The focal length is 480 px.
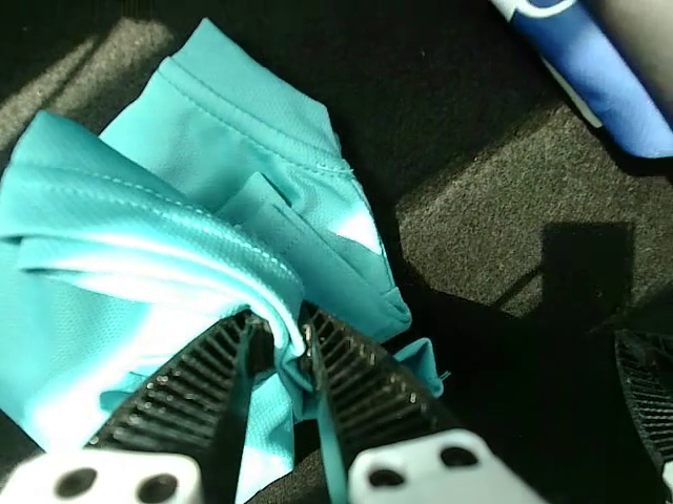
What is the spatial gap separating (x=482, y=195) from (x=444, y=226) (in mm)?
18

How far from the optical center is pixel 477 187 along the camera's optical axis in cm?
18.3

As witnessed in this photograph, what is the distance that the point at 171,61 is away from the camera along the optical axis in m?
0.162

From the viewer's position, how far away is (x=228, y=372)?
10.2 centimetres

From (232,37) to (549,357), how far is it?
0.579 feet

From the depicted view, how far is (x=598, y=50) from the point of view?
13.5 cm

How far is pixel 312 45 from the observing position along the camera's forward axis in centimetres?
17.1

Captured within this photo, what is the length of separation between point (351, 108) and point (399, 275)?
0.067 metres

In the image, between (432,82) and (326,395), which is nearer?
(326,395)

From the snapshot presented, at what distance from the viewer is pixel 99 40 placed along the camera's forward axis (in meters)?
0.169

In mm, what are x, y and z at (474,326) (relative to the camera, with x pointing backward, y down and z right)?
(-195, 33, 61)

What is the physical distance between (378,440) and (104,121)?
150 millimetres

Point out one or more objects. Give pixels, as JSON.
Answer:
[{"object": "teal shirt", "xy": [179, 209]}]

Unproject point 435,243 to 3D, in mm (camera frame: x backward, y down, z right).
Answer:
(-188, -1, 44)

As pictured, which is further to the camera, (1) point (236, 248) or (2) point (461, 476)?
(1) point (236, 248)

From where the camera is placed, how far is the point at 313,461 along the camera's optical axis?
20.5 centimetres

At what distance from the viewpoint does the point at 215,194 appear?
16.1 centimetres

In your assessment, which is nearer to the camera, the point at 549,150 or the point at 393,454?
the point at 393,454
